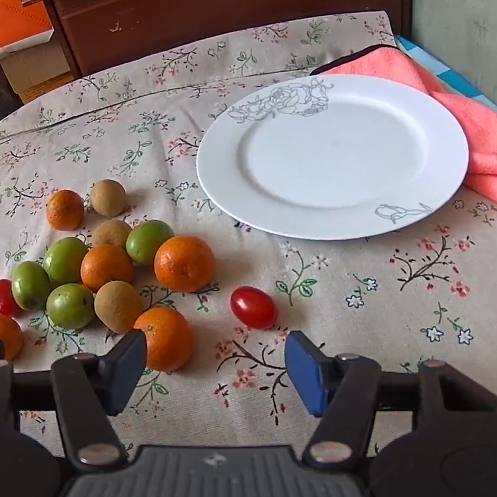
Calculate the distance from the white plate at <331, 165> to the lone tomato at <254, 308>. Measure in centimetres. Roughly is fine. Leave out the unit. 13
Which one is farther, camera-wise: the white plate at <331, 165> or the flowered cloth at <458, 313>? white plate
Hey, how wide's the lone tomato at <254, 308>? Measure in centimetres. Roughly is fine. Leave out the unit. 3
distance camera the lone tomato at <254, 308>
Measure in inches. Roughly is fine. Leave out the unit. 8
